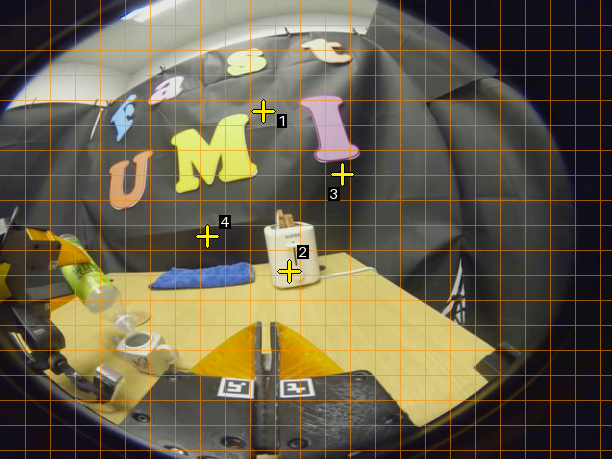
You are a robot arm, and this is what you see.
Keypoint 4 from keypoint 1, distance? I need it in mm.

approximately 601 mm

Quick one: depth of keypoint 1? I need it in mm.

approximately 664 mm

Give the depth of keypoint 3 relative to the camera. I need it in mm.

approximately 666 mm

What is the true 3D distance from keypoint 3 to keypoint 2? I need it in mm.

approximately 410 mm

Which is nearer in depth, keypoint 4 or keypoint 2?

keypoint 2

